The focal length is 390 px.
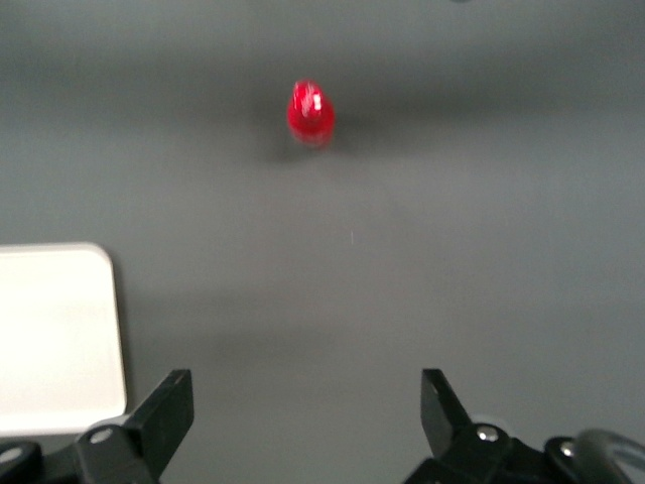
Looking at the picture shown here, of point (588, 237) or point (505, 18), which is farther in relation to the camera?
point (588, 237)

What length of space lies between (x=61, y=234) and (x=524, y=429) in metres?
0.729

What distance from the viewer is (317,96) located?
39.6 cm

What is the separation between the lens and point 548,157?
53.6cm

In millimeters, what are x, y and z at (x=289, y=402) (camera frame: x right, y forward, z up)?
(-55, 569, -236)

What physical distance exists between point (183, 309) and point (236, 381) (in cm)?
13.0

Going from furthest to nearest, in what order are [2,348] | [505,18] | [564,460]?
[2,348] > [505,18] > [564,460]

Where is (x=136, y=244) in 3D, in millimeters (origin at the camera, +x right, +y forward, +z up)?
(-264, 535, -3)

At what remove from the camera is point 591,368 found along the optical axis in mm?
575

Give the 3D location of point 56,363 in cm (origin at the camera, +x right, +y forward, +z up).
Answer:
(-38.8, 55.3, -17.4)

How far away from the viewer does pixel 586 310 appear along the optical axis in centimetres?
56.4

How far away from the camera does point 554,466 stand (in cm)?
8.6

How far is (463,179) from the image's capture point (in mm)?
536

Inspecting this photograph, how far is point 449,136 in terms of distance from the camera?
0.529 meters

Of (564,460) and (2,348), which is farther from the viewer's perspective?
(2,348)

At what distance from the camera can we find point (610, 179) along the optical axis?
54.2 cm

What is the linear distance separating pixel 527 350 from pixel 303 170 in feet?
1.371

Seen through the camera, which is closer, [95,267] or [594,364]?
[95,267]

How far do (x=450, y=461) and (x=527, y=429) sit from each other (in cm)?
62.2

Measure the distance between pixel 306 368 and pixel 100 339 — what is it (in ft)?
0.978

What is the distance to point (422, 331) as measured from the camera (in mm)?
561

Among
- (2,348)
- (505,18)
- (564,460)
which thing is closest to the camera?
(564,460)

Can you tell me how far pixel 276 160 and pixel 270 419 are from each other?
37.6cm
